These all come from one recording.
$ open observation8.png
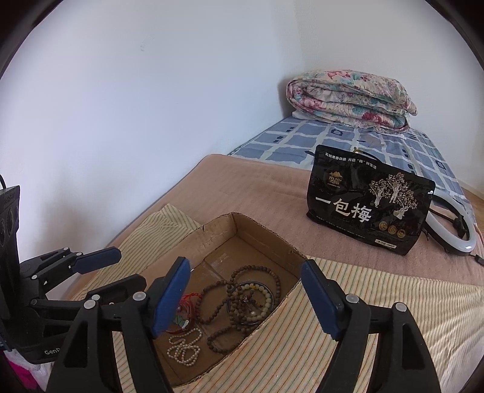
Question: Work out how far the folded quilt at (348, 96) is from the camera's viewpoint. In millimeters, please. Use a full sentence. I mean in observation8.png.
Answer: The picture puts the folded quilt at (348, 96) at a depth of 726 millimeters.

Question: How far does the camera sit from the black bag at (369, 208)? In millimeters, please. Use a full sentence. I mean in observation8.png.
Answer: From where the picture was taken, the black bag at (369, 208) is about 273 millimeters away.

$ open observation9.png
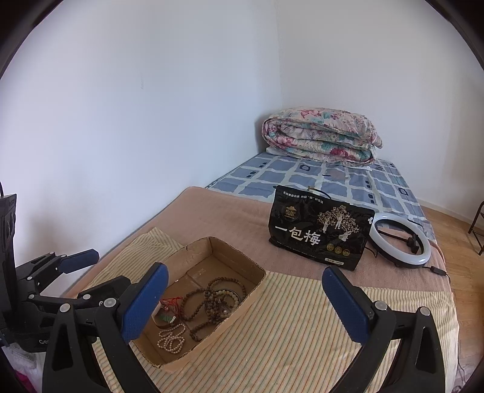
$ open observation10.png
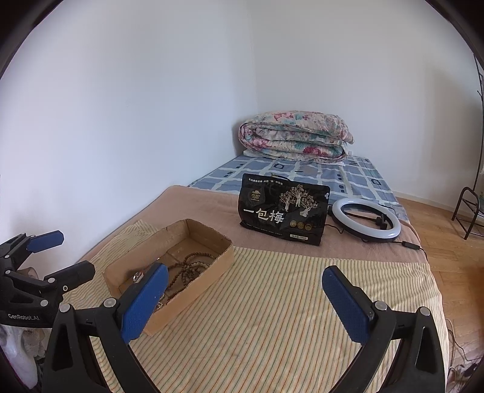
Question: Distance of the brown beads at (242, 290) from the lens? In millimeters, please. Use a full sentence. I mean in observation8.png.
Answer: The range from the camera to the brown beads at (242, 290) is 259 millimeters.

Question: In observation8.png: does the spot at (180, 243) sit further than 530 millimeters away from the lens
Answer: no

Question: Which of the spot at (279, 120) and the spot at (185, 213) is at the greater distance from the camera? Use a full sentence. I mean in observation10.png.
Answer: Between the spot at (279, 120) and the spot at (185, 213), the greater distance from the camera belongs to the spot at (279, 120).

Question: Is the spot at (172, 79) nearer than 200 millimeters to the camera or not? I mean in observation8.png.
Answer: no

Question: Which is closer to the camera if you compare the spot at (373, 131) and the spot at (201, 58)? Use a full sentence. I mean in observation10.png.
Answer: Depth-wise, of the spot at (373, 131) and the spot at (201, 58), the nearer is the spot at (201, 58).

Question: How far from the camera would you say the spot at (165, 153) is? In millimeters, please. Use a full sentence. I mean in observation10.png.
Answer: In camera coordinates, the spot at (165, 153) has a depth of 707 millimeters.

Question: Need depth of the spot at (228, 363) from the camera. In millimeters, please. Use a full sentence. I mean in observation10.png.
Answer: The spot at (228, 363) is at a depth of 215 millimeters.

